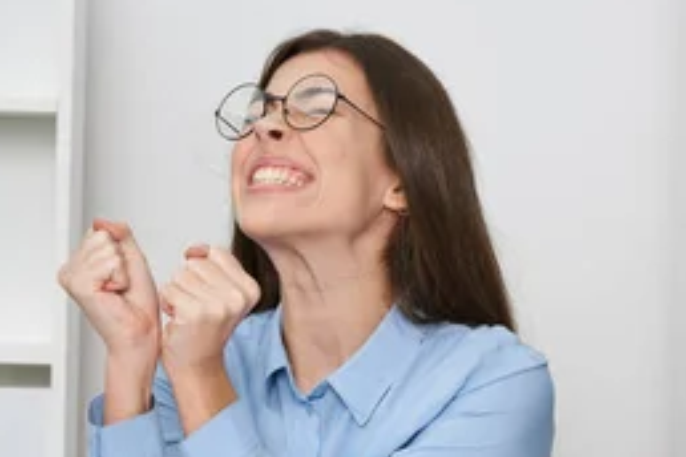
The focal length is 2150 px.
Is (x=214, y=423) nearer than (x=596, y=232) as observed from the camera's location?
Yes

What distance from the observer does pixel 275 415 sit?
2.24 metres

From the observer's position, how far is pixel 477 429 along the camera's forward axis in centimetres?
208

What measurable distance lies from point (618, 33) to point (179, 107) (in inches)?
28.0

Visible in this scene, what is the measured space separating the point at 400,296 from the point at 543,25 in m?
1.26

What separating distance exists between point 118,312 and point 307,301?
36 centimetres

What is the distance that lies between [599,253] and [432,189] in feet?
3.96

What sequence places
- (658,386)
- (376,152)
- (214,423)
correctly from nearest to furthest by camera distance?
(214,423) → (376,152) → (658,386)

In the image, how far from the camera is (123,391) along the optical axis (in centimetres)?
194

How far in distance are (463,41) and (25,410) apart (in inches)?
36.2

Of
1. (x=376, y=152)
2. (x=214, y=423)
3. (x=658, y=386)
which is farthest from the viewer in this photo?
(x=658, y=386)

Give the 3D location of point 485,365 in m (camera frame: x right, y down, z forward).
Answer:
(0.14, 0.14, 2.15)

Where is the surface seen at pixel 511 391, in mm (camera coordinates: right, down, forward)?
(168, 162, 2130)

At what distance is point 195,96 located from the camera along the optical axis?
11.3ft

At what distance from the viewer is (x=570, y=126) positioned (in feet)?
11.3

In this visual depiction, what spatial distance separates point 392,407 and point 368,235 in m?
0.22

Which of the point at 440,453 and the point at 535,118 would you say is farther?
the point at 535,118

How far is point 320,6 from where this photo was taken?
3.45m

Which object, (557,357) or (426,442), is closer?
(426,442)

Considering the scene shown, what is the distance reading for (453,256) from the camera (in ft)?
7.51

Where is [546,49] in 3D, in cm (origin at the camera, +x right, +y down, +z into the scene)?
(33, -29, 346)

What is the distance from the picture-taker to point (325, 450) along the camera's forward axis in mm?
2189

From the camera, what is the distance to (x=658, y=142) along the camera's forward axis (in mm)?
3439
